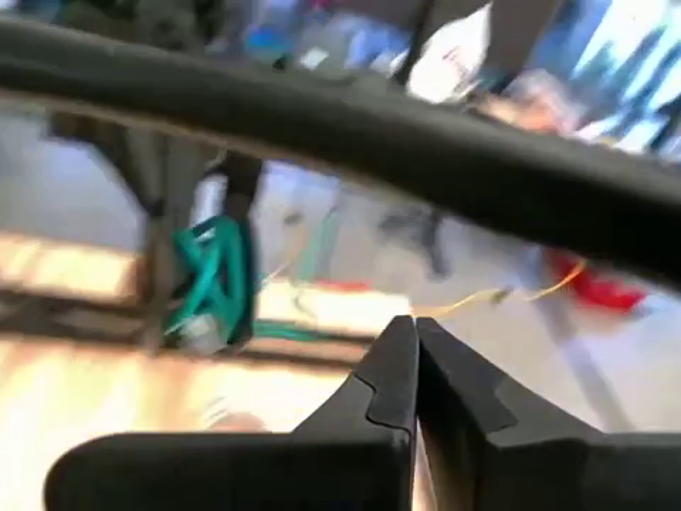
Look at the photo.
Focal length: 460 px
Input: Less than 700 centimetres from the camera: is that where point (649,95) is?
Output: yep
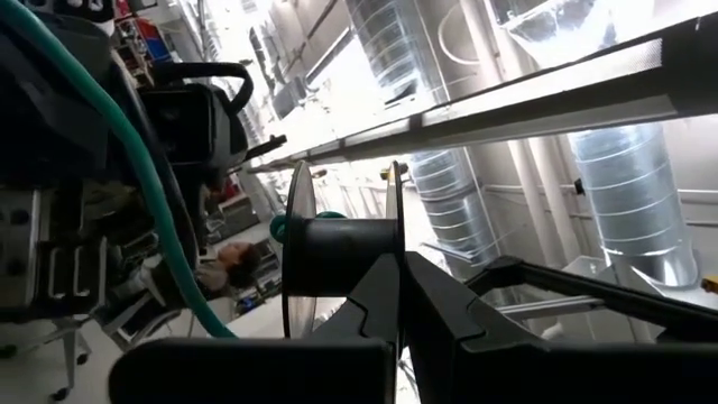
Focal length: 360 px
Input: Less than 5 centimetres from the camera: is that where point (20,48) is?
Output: nope
